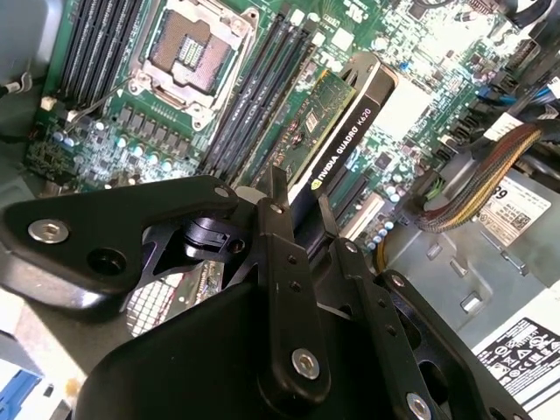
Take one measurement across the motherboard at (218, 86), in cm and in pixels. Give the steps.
Physical span ≈ 32.8 cm
Opposite edges: (52, 57), (452, 129)
Span in the image = √((452 − 52)² + (129 − 57)²) = 406 px
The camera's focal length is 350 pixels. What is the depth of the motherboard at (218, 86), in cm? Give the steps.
Depth = focal length × physical span ÷ span in the image = 350 × 32.8 ÷ 406 = 28.3 cm
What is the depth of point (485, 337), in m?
0.21
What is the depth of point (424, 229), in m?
0.25
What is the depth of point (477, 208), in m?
0.24
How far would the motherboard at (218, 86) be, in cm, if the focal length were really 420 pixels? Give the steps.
Depth = focal length × physical span ÷ span in the image = 420 × 32.8 ÷ 406 = 33.9 cm
